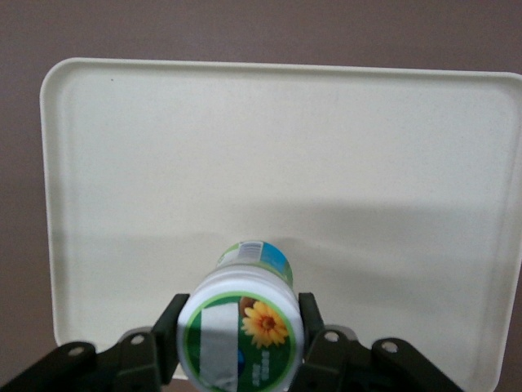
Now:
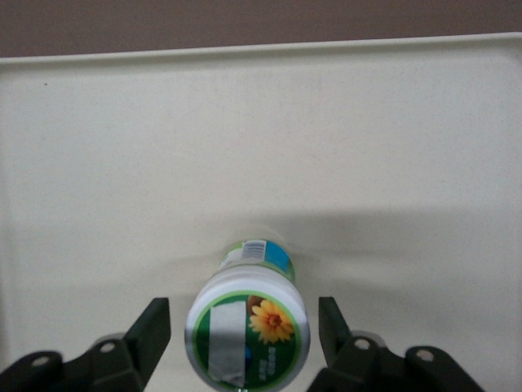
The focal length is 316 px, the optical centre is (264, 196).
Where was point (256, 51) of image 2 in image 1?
[286, 67]
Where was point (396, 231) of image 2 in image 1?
[387, 229]
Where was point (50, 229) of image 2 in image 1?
[106, 197]
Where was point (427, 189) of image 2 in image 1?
[418, 196]
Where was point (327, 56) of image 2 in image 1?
[345, 77]
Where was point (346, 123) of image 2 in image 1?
[355, 135]
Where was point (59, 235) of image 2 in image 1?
[112, 203]
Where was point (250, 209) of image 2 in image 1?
[268, 198]
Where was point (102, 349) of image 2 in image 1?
on the gripper
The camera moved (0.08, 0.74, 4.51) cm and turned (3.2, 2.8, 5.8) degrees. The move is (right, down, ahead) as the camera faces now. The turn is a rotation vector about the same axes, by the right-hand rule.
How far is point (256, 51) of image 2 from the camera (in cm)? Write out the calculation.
Same point in image 1: (286, 67)
Lens distortion: small
Without the rotation = (286, 67) rotated by (-3.2, -2.8, -5.8) degrees = (258, 87)
Parallax in y = 87 − 51 = 36 px
Pixels from centre = 87 − 196 = -109 px
Depth = (focal length × move down − pixels from centre × move ahead) ÷ parallax = (316 × 0.74 − (-109) × 4.51) ÷ 36 = (233.84 − (-491.59)) ÷ 36 = 725.43 ÷ 36 = 20.2 cm
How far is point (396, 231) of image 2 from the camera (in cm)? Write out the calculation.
Same point in image 1: (387, 229)
Lens distortion: small
Without the rotation = (387, 229) rotated by (-3.2, -2.8, -5.8) degrees = (374, 234)
Parallax in x = 374 − 396 = -22 px
Pixels from centre = 374 − 264 = 110 px
Depth = (focal length × move right − pixels from centre × move ahead) ÷ parallax = (316 × 0.08 − 110 × 4.51) ÷ (-22) = (25.28 − 496.1) ÷ (-22) = -470.82 ÷ (-22) = 21.4 cm
